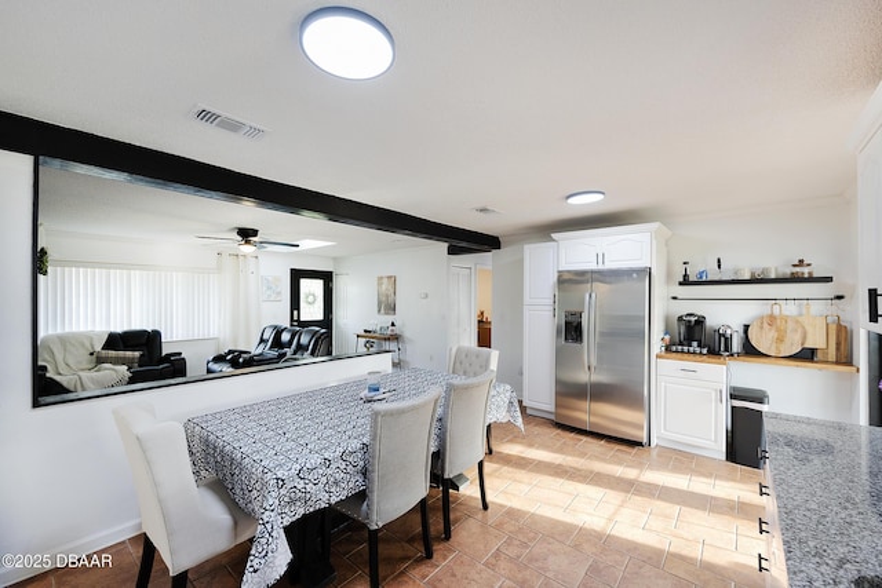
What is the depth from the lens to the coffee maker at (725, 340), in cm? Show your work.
Opposite edges: (727, 324), (727, 355)
Physical span across the view ≈ 29.8 cm
Span in the image = 355 − 324 = 31 px
Focal length ≈ 370 px
Distance from the camera = focal length × physical span ÷ span in the image = 370 × 29.8 ÷ 31 = 355.7 cm
